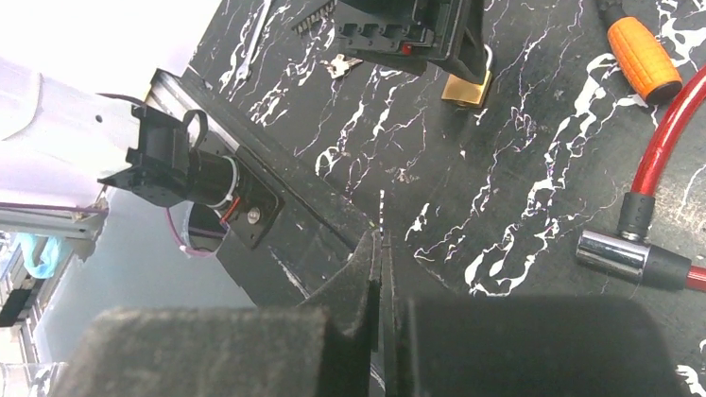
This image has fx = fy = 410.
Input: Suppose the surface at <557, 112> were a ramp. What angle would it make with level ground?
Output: 0°
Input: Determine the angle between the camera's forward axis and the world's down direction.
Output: 40°
